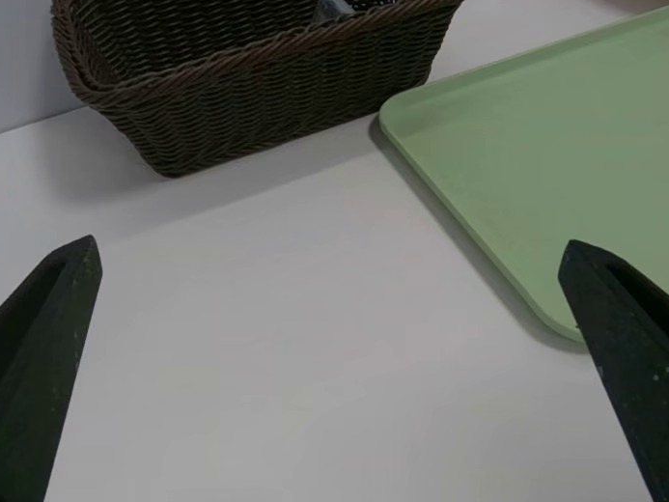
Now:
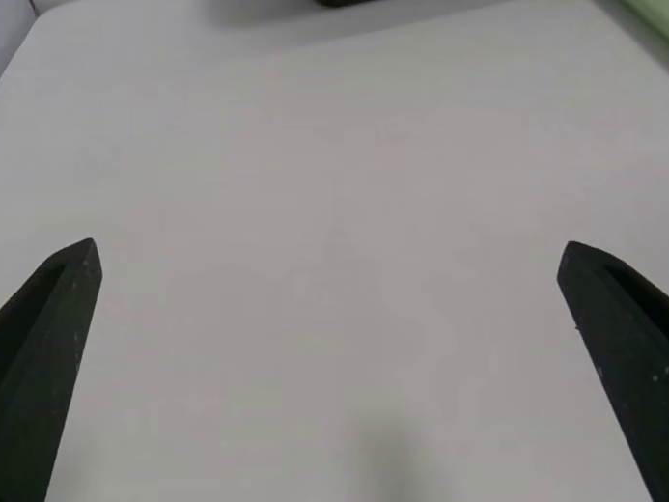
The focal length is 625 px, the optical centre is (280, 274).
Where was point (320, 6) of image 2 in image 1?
[160, 176]
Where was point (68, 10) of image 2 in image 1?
out of view
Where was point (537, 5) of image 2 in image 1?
[347, 172]
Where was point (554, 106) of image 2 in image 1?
[374, 290]
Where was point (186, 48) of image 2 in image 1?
[36, 230]
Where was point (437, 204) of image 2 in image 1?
[296, 408]
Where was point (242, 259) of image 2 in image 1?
[140, 489]
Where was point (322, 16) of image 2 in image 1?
[164, 189]
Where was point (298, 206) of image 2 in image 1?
[179, 422]
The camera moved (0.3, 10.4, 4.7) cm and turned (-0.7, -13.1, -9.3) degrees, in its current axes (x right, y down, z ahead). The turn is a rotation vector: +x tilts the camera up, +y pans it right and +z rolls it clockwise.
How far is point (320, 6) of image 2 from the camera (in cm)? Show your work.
Same point in image 1: (160, 176)
Lens distortion: small
With the camera's turn undone = (160, 176) rotated by (0.7, 13.1, 9.3) degrees = (321, 163)
Disparity in y = 163 − 6 = 157 px
Pixels from centre = 163 − 274 = -111 px
Depth = (focal length × move down − pixels from centre × move ahead) ÷ disparity = (625 × 10.4 − (-111) × 4.7) ÷ 157 = (6500 − (-521.7)) ÷ 157 = 7021.7 ÷ 157 = 44.7 cm
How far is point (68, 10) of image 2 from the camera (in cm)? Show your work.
Same point in image 1: out of view, so can't triangulate
Estimated depth ≈ 57.4 cm
